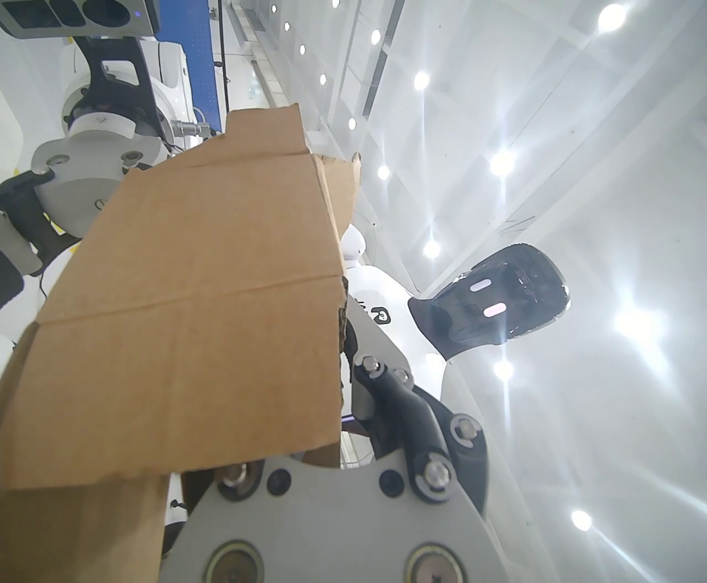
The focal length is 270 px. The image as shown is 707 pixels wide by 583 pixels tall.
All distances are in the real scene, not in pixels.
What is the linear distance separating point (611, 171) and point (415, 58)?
3404 mm

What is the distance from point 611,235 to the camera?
9.570 ft

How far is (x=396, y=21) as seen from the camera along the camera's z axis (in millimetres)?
4075

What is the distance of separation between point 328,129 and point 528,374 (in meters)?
6.113

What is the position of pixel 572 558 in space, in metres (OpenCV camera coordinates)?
(3.098, 3.452, 2.991)

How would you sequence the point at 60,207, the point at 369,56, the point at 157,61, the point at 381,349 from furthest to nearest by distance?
the point at 369,56 → the point at 157,61 → the point at 60,207 → the point at 381,349

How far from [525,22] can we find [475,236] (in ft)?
9.334

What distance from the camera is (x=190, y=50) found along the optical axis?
7.056 feet

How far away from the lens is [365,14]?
13.955 ft

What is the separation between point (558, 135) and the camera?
126.28 inches

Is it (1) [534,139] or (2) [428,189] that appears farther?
(2) [428,189]

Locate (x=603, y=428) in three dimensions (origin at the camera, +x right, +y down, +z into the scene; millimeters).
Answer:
(3352, 1660, 3048)

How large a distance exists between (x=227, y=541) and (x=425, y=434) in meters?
0.049

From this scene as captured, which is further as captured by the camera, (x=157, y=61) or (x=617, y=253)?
(x=617, y=253)

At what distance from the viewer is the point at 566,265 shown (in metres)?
3.409

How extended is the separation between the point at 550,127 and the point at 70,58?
4.751 metres

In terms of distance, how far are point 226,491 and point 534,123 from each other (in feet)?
16.008

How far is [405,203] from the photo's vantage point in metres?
5.101

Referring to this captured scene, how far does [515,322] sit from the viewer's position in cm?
44.8

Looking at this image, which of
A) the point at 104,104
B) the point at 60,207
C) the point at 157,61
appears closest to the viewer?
the point at 60,207

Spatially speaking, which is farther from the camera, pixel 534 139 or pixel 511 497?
pixel 511 497

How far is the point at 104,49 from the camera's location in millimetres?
132

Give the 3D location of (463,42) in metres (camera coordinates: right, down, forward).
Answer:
(1.843, -3.732, 3.604)
